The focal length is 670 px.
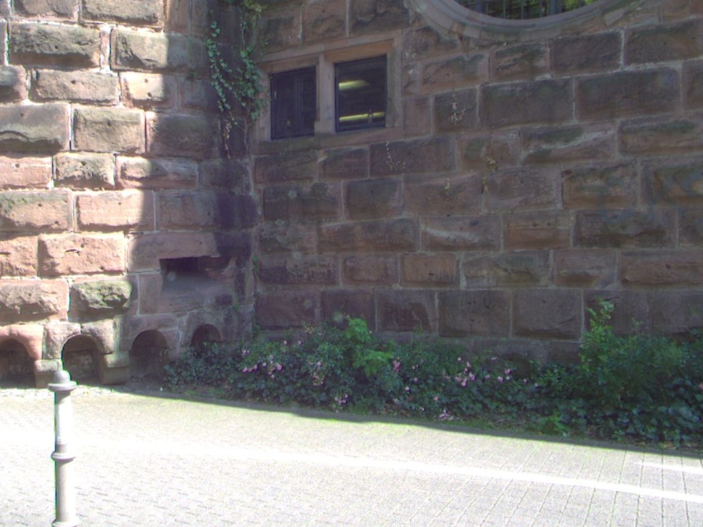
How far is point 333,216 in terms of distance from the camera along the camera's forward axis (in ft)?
25.3

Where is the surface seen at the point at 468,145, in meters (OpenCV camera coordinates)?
(1.15, -1.16, 7.12)

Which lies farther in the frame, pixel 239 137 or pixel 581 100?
pixel 239 137

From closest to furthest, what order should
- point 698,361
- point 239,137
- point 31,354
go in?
point 698,361 < point 31,354 < point 239,137

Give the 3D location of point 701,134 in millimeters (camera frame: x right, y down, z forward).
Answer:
(2987, -1075, 6416)

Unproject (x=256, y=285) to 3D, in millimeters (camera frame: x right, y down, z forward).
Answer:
(-1165, 258, 8077)

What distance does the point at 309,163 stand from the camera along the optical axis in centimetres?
776

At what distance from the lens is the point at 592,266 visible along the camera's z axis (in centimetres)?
672

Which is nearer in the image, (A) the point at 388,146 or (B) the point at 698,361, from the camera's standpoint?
(B) the point at 698,361

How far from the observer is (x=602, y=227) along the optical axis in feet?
22.0

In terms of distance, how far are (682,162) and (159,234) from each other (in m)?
5.02

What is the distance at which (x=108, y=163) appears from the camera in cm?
669

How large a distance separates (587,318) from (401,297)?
70.4 inches

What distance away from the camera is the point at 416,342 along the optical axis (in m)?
6.82

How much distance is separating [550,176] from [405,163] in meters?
1.43

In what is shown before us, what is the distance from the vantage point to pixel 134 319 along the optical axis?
685cm

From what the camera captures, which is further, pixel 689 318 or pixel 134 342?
pixel 134 342

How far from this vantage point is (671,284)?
6.51 metres

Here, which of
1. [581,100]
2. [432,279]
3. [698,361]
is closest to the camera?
[698,361]

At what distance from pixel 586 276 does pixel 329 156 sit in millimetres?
2932

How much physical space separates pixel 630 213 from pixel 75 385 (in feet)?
18.6

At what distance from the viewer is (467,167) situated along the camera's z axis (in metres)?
7.16

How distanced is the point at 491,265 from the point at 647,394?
6.47ft
